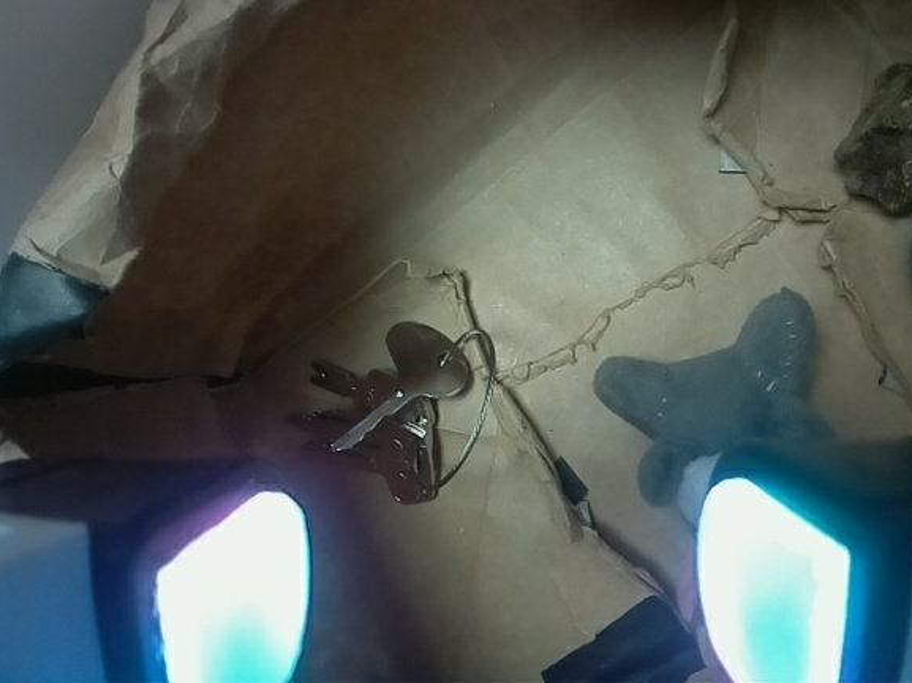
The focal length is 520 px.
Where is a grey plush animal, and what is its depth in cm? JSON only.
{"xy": [724, 389], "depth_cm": 13.2}
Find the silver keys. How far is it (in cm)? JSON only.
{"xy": [399, 402], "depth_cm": 18.1}
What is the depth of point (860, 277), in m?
0.143
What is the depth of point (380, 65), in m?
0.152
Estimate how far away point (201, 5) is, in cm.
9.8
